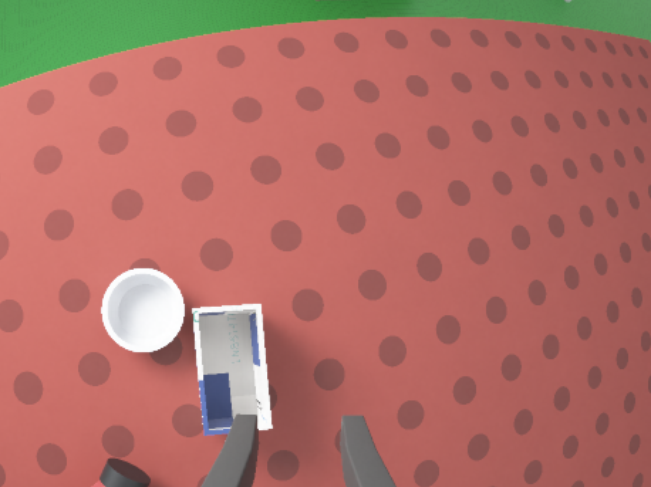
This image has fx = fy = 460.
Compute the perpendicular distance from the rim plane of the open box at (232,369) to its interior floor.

around 1.4 inches

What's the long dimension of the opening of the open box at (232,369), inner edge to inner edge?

around 2.7 inches

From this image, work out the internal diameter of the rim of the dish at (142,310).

around 1.8 inches

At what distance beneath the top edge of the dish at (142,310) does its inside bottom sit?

around 0.6 inches

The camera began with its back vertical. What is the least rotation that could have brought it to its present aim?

around 70 deg

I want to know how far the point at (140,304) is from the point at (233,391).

around 3.3 inches

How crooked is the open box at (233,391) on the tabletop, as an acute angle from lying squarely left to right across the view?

around 84 deg

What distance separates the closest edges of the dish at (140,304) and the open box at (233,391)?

around 0.2 inches

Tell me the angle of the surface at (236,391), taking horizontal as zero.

around 0 deg

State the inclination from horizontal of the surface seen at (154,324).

around 0 deg

